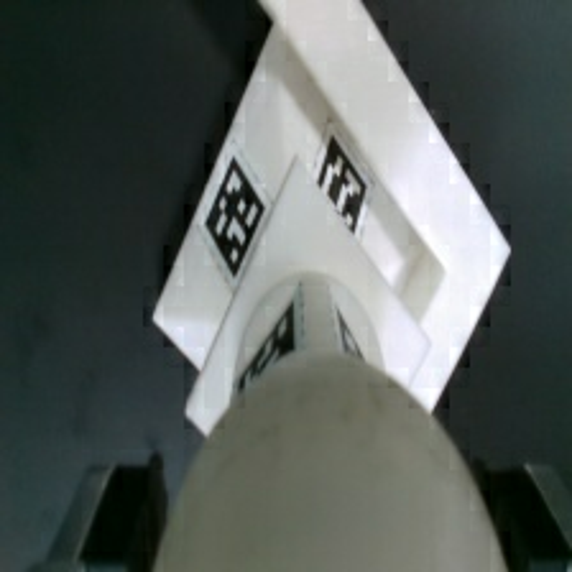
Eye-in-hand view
Between pixel (542, 220) and pixel (131, 65), the one closer to the camera is pixel (131, 65).
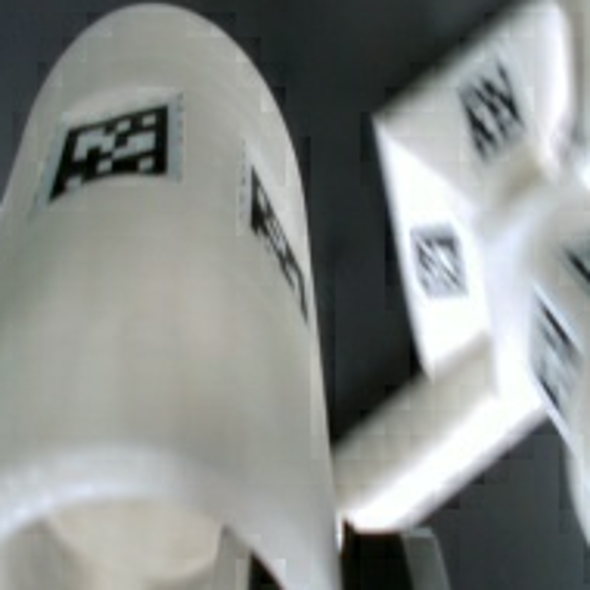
Between pixel (371, 336) and pixel (479, 76), the one closer to the camera is pixel (479, 76).
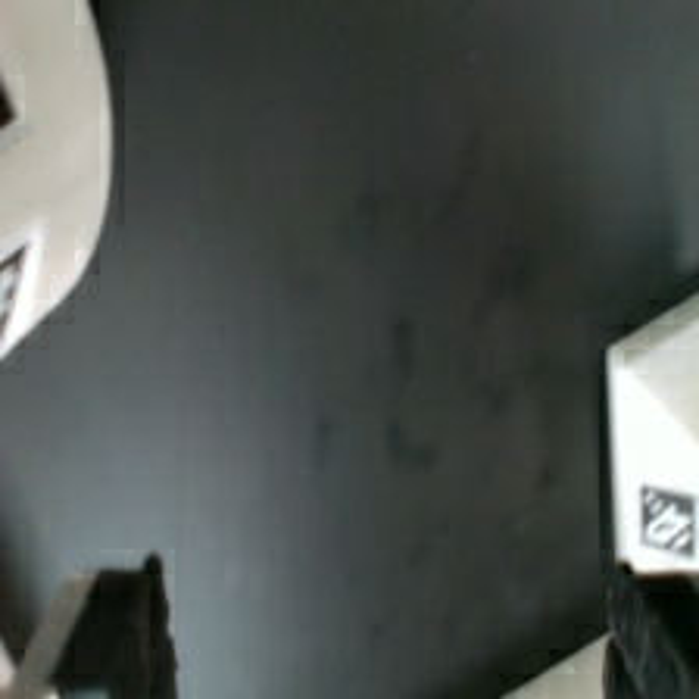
Between pixel (266, 338) and pixel (566, 528), the one closer to the camera is pixel (266, 338).
